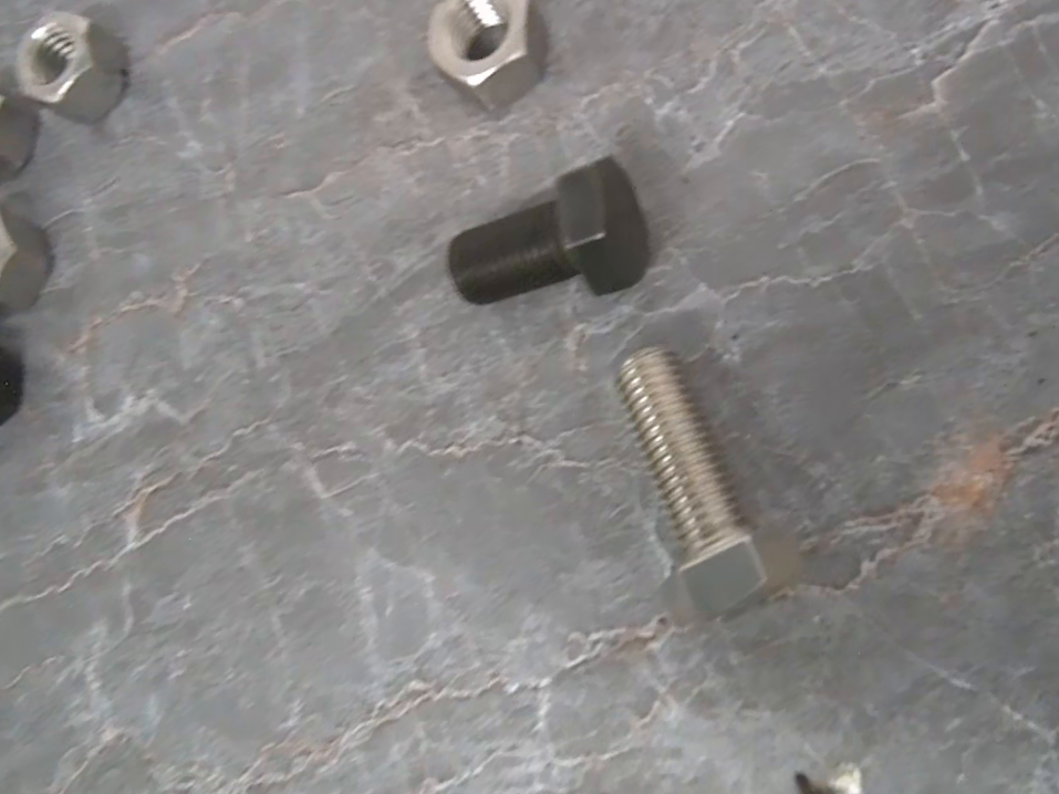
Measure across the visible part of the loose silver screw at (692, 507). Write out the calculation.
Real size ≈ 4.9 cm
Opposite edges: (617, 381), (749, 601)
Apparent size = √((749 − 617)² + (601 − 381)²) = 257 px
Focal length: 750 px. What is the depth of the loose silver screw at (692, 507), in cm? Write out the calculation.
Depth = focal length × real size ÷ apparent size = 750 × 4.9 ÷ 257 = 14.3 cm
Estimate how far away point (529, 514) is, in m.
0.164
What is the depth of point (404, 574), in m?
0.170
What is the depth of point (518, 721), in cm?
15.9
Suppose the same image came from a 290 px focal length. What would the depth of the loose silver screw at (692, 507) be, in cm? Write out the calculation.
Depth = focal length × real size ÷ apparent size = 290 × 4.9 ÷ 257 = 5.5 cm
